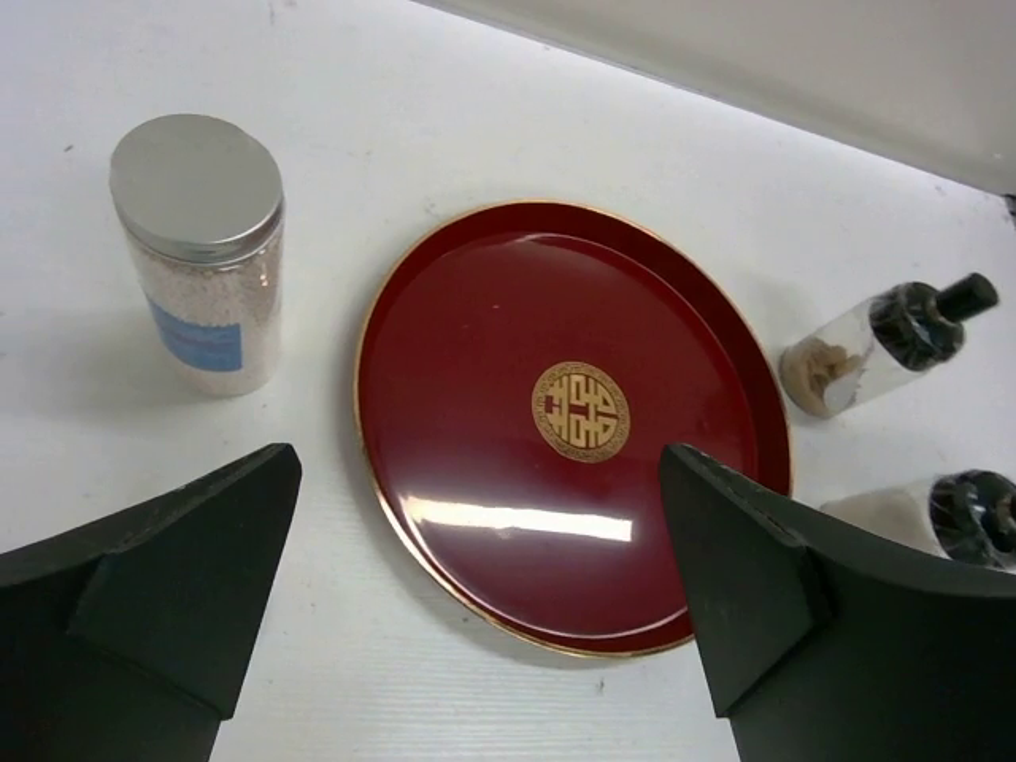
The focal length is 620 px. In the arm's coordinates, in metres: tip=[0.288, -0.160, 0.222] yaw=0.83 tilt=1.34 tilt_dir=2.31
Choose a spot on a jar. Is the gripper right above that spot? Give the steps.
Jar: at (196, 186)
Spot straight below the gripper: (350, 580)
Error right in the image ≈ -0.086 m
Error up in the image ≈ 0.111 m
Image right, in the arm's axes = (cos(yaw), sin(yaw)) = (cos(0.83), sin(0.83)) = (0.675, 0.738)
Image up, in the arm's axes = (-sin(yaw), cos(yaw)) = (-0.738, 0.675)
Move = error right · image right + error up · image up = -0.086 · (0.675, 0.738) + 0.111 · (-0.738, 0.675) = (-0.140, 0.011) m
Target = tip + move = (0.288, -0.160) + (-0.140, 0.011) = (0.148, -0.149) m
Length of the move = √((-0.140)² + 0.011²) = 0.140 m
Lined up (within 0.02 m)? 0.140 ≥ 0.02, so no
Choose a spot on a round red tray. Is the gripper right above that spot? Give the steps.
Round red tray: at (545, 345)
Spot straight below the gripper: (350, 580)
Error right in the image ≈ 0.115 m
Error up in the image ≈ 0.159 m
Image right, in the arm's axes = (cos(yaw), sin(yaw)) = (cos(0.83), sin(0.83)) = (0.675, 0.738)
Image up, in the arm's axes = (-sin(yaw), cos(yaw)) = (-0.738, 0.675)
Move = error right · image right + error up · image up = 0.115 · (0.675, 0.738) + 0.159 · (-0.738, 0.675) = (-0.040, 0.192) m
Target = tip + move = (0.288, -0.160) + (-0.040, 0.192) = (0.248, 0.032) m
Length of the move = √((-0.040)² + 0.192²) = 0.196 m
Lined up (within 0.02 m)? 0.196 ≥ 0.02, so no
